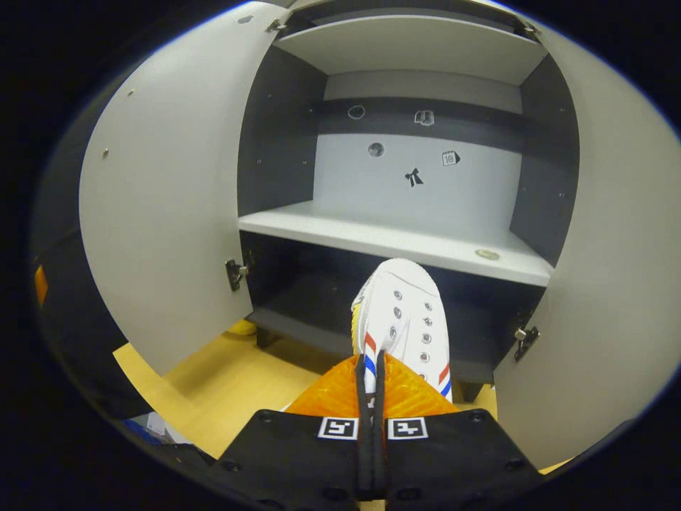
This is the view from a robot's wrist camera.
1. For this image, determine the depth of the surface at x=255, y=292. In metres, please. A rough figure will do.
Approx. 0.42 metres
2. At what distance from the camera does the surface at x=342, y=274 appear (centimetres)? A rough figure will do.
Approx. 57 centimetres
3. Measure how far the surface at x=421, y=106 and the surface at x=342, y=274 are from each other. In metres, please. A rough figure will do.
Approx. 0.51 metres
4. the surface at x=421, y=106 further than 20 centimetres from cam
Yes
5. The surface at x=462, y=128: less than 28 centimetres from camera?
No
